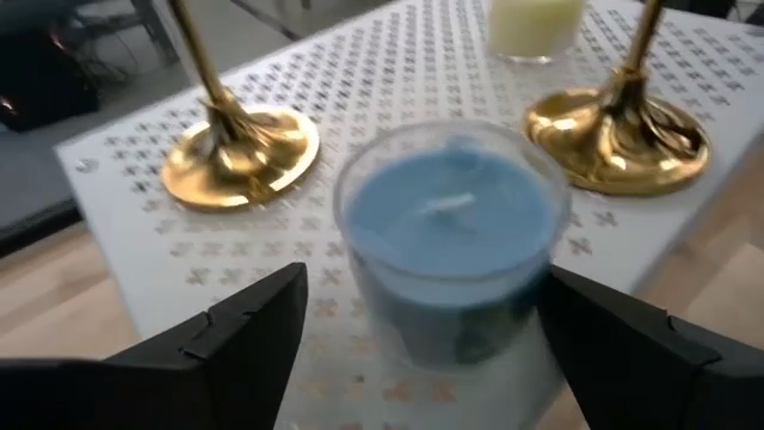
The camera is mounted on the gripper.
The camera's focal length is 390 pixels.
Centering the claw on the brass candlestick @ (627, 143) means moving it 7.9 cm right and 3.3 cm up.
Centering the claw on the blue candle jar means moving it 0.6 cm right and 2.7 cm up.
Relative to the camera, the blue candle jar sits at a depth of 9.6 cm.
